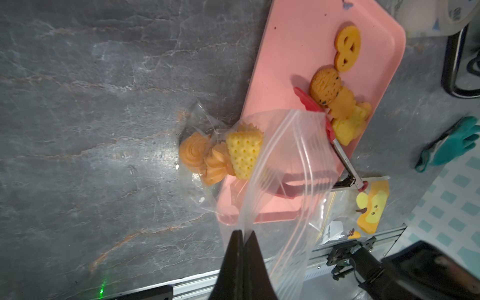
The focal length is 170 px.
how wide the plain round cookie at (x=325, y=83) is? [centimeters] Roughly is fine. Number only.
4
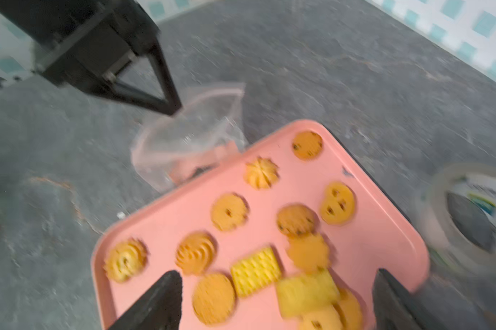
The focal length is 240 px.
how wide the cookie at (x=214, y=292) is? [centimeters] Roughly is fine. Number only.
4
